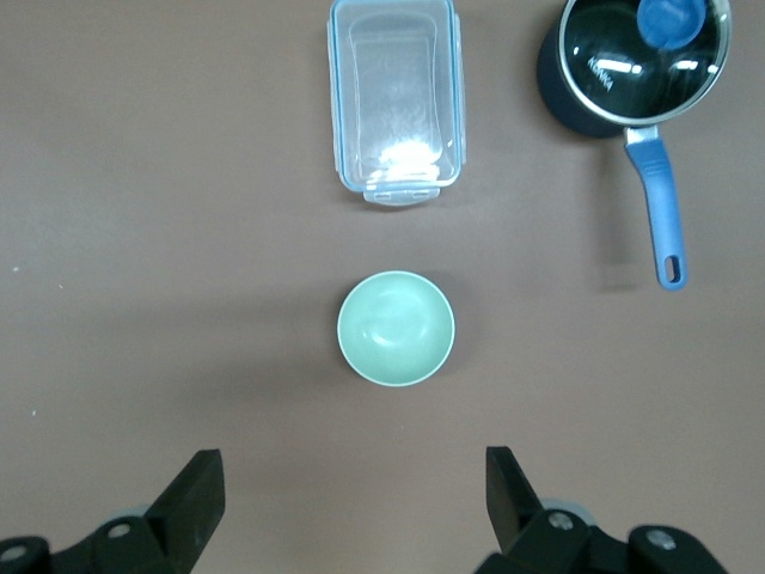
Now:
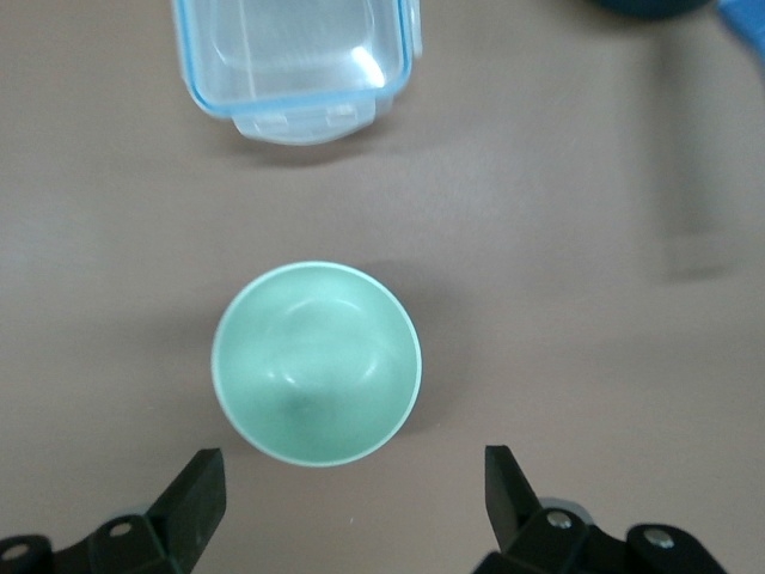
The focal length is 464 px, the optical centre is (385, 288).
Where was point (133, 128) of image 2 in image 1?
[288, 184]
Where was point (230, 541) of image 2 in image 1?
[329, 435]
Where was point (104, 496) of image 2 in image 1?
[255, 404]
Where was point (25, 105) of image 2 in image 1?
[226, 168]
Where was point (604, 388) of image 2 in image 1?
[560, 353]
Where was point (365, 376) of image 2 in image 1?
[418, 338]
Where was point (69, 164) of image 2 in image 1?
[249, 204]
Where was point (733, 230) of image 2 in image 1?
[642, 262]
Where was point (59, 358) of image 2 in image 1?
[234, 319]
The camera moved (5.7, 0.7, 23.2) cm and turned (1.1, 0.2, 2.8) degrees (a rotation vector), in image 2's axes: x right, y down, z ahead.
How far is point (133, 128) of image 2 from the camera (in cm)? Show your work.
In image 1: (288, 184)
Lens distortion: small
Without the rotation = (288, 184) rotated by (-1.1, -0.2, -2.8) degrees = (282, 198)
Parallax in x = 282 − 133 = 149 px
Pixels from centre = 282 − 385 = -103 px
Depth = (focal length × move right − pixels from centre × move ahead) ÷ parallax = (464 × 5.7 − (-103) × 23.2) ÷ 149 = (2644.8 − (-2389.6)) ÷ 149 = 5034.4 ÷ 149 = 33.8 cm
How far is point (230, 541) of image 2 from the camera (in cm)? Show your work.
In image 1: (329, 435)
Lens distortion: small
Without the rotation = (329, 435) rotated by (-1.1, -0.2, -2.8) degrees = (335, 448)
Parallax in x = 335 − 230 = 105 px
Pixels from centre = 335 − 385 = -50 px
Depth = (focal length × move right − pixels from centre × move ahead) ÷ parallax = (464 × 5.7 − (-50) × 23.2) ÷ 105 = (2644.8 − (-1160)) ÷ 105 = 3804.8 ÷ 105 = 36.2 cm
